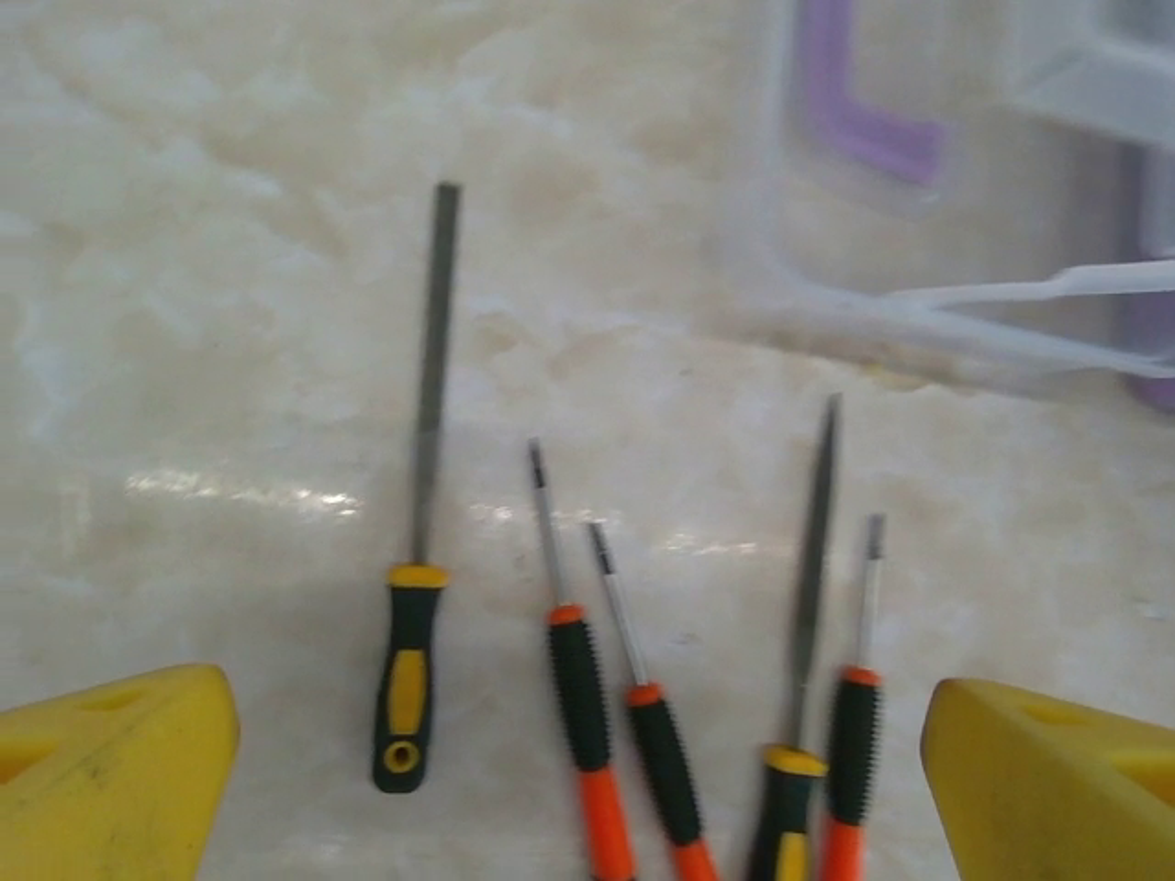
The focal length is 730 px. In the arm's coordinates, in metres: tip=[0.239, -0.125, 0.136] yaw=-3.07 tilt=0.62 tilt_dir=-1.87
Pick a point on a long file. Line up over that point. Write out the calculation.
Long file: at (408, 670)
Where the gripper would land: (475, 610)
Error right in the image: about -0.020 m
Error up in the image: about -0.015 m
Image right, in the arm's axes = (cos(yaw), sin(yaw)) = (cos(-3.07), sin(-3.07)) = (-0.997, -0.072)
Image up, in the arm's axes = (-sin(yaw), cos(yaw)) = (0.072, -0.997)
Move = error right * image right + error up * image up = -0.020 * (-0.997, -0.072) + (-0.015) * (0.072, -0.997) = (0.019, 0.016) m
Target = tip + move = (0.239, -0.125) + (0.019, 0.016) = (0.258, -0.109) m
Length of the move = sqrt(0.019^2 + 0.016^2) = 0.025 m
Lined up to begin with (within 0.02 m)? 0.025 >= 0.02, so no
